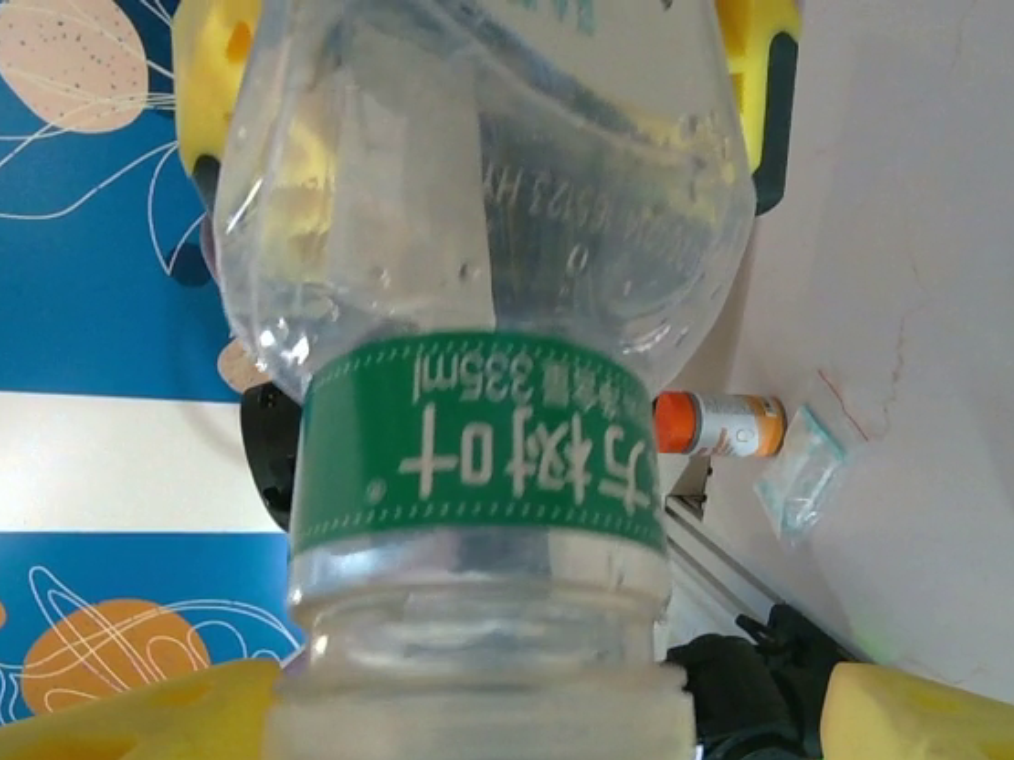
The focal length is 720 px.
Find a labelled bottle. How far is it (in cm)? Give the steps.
Position in the image: (698, 424)
Opposite edges: (719, 395), (719, 455)
Apparent size = 455 - 395 = 60 px
Physical size: about 4.9 cm
Depth = focal length * physical size / apparent size = 720 * 4.9 / 60 = 58.8 cm
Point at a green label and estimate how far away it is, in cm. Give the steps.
Position in the image: (450, 428)
Opposite edges: (477, 333), (478, 525)
Apparent size = sqrt((478 - 477)^2 + (525 - 333)^2) = 192 px
Physical size: about 1.9 cm
Depth = focal length * physical size / apparent size = 720 * 1.9 / 192 = 7.1 cm
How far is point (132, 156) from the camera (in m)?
0.548
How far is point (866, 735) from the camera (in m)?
0.082
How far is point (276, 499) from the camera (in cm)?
23.5
